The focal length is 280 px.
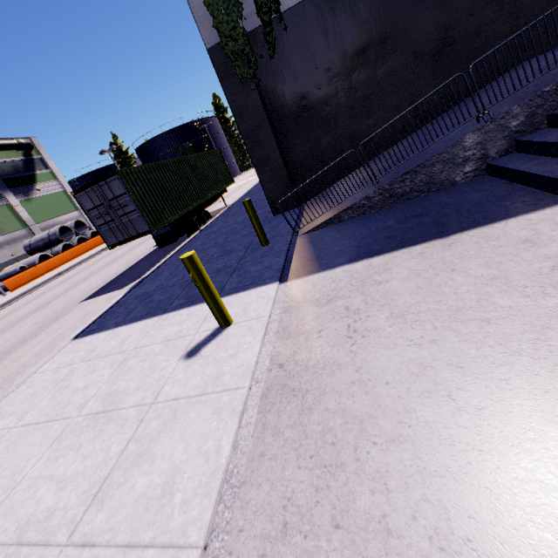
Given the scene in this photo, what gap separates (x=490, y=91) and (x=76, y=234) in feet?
126

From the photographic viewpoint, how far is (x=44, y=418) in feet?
12.6

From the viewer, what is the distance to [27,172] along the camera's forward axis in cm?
3516

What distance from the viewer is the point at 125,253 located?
1883cm

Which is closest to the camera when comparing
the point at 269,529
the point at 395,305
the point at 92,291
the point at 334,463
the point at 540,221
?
the point at 269,529

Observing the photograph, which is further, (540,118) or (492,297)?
(540,118)

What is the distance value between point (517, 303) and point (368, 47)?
27.1 ft

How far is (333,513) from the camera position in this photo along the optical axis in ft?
5.54

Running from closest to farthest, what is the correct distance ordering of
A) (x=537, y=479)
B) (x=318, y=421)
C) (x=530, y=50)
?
(x=537, y=479) < (x=318, y=421) < (x=530, y=50)

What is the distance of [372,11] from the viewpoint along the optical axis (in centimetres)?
723

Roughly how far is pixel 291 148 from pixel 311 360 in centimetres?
795

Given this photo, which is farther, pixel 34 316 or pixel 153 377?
pixel 34 316

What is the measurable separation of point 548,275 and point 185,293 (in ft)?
19.0

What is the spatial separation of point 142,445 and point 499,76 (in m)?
11.2

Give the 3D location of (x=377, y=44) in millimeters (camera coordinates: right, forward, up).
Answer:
(2671, 7531, 6319)

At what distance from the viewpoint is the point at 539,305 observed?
2422mm

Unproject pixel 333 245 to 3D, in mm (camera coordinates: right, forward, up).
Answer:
(1054, 5395, 649)

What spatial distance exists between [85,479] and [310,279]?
354 centimetres

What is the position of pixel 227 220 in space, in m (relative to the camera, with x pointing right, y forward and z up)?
(-2.38, 12.80, 2.70)

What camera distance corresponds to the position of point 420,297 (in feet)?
10.2

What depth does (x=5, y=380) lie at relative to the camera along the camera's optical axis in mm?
6441

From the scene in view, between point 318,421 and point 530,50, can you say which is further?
point 530,50

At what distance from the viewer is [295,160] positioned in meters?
9.18
